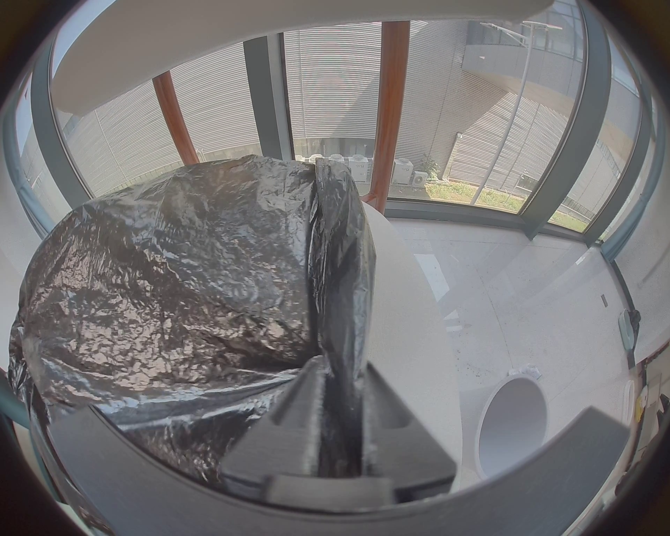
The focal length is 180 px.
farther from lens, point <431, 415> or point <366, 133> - Point <366, 133>
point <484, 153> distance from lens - 23.6 in
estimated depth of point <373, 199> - 10.1 in
